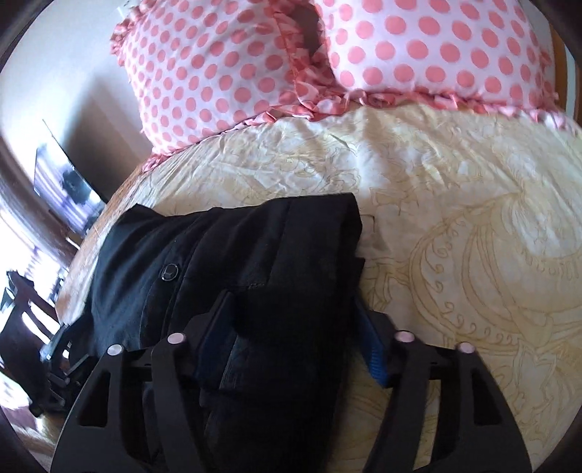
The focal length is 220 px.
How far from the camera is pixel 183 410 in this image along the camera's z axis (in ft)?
0.13

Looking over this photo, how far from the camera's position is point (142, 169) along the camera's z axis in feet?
1.73

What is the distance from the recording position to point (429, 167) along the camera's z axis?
156 mm

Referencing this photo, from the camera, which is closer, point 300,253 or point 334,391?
point 334,391

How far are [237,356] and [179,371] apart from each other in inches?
1.50

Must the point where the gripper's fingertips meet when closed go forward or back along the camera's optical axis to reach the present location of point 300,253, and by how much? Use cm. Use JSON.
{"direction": "back", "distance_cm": 2.0}

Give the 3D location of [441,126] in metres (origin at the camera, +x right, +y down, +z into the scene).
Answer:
(0.166, -0.121, 0.183)

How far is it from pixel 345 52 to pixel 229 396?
1.251ft

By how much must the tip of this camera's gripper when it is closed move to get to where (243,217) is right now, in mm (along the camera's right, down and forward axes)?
(-32, -49, 17)

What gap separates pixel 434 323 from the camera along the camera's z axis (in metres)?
0.09

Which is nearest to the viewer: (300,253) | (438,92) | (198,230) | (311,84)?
(300,253)

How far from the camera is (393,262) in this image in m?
0.12

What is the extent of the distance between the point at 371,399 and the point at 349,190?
0.15m

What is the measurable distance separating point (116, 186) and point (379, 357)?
121.6cm

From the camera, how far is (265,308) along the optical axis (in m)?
0.10

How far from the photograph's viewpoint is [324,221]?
11.6 cm

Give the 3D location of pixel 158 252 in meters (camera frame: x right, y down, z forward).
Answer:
(-0.107, 0.013, 0.161)

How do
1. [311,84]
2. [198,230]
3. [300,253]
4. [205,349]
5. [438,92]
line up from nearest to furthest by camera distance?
[205,349], [300,253], [198,230], [438,92], [311,84]

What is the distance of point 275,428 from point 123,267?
19.1cm

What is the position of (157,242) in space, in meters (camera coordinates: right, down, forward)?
(-0.114, 0.005, 0.169)

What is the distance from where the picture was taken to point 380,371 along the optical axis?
64 mm

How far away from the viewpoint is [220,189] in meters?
0.25

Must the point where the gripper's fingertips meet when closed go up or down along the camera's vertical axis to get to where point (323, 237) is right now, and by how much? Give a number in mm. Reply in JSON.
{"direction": "up", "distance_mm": 36}

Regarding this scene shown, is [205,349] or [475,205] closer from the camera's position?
[205,349]

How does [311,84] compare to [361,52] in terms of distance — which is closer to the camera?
[361,52]

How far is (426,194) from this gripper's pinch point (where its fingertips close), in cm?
12.2
